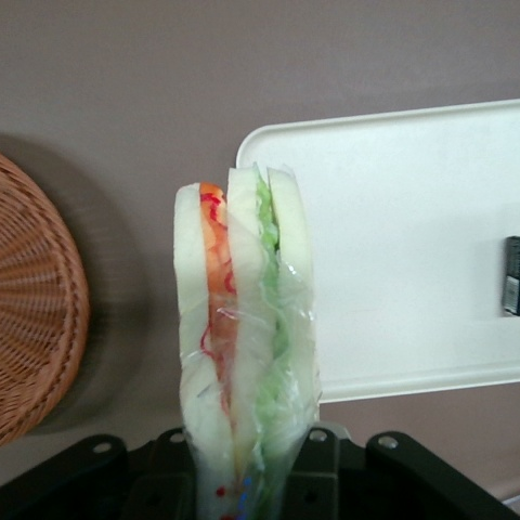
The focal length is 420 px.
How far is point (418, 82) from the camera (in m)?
0.37
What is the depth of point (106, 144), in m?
0.38
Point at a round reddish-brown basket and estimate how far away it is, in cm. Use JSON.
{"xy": [23, 291], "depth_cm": 38.5}
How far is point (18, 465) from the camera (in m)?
0.43
